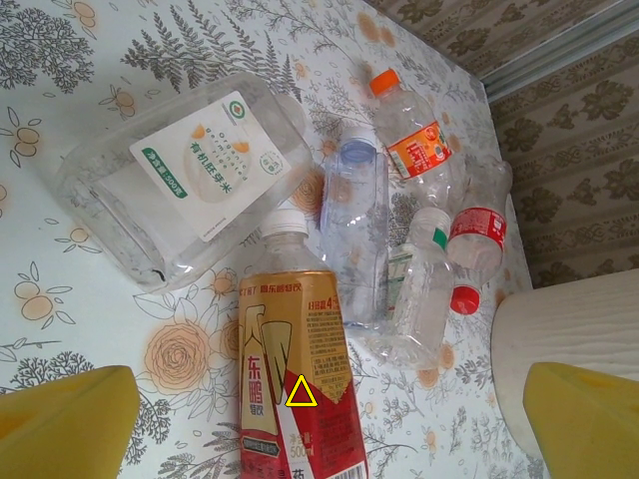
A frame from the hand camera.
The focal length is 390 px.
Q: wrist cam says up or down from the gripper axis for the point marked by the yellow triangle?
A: down
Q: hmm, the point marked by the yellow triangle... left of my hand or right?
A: left
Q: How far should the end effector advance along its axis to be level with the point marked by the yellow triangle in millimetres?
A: about 85 mm
